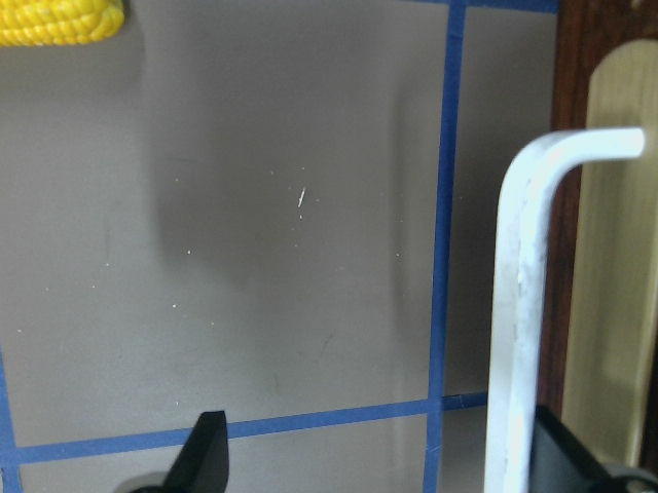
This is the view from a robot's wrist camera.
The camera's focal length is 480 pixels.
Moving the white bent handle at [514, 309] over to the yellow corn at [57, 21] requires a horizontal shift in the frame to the left.
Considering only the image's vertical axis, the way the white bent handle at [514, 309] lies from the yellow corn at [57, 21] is down.
